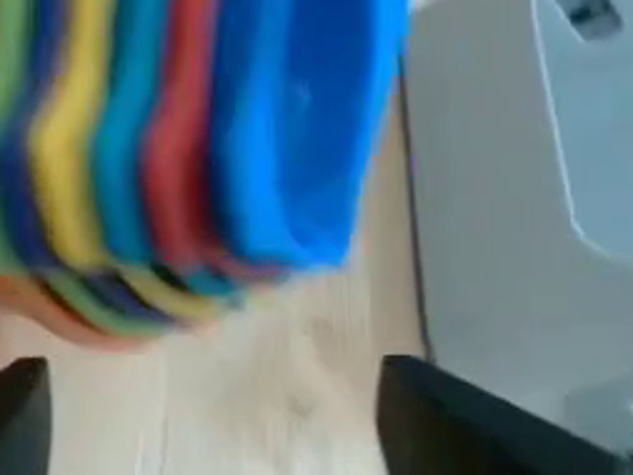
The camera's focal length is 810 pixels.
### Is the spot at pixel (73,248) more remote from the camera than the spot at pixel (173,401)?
no

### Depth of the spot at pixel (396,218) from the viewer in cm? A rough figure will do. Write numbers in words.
thirty-one centimetres

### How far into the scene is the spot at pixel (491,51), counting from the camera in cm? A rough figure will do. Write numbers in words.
thirty-three centimetres

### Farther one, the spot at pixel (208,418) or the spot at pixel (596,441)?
the spot at pixel (596,441)

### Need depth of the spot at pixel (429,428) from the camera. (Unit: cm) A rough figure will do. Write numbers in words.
nine centimetres

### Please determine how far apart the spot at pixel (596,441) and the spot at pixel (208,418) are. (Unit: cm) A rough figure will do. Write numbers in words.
twenty centimetres

